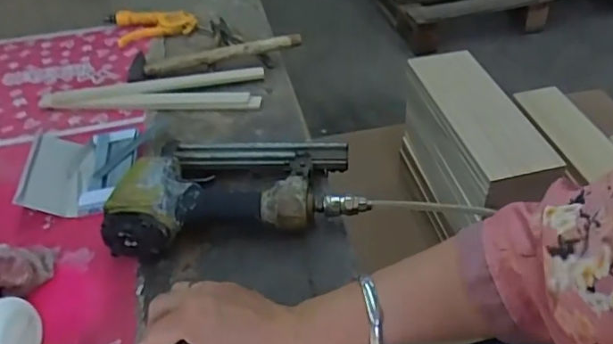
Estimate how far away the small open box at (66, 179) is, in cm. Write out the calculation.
Endpoints: (13, 203), (136, 129)
Real size ≈ 16.5 cm
Size in pixels = √((136 − 13)² + (203 − 129)²) = 144 px
Focal length ≈ 540 px
Distance = focal length × real size / size in pixels = 540 × 16.5 / 144 = 61.9 cm
